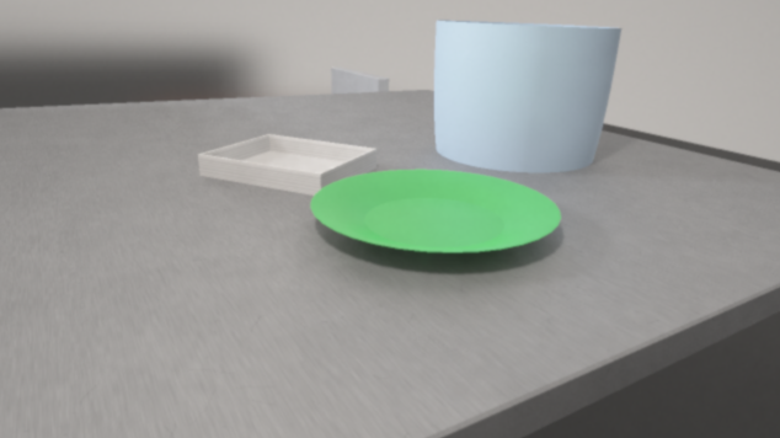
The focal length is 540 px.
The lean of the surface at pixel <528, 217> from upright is 68°.
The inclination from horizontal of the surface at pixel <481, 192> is 21°.
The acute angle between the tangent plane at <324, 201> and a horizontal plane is 22°.
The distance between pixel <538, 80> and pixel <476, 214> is 22.1 cm.
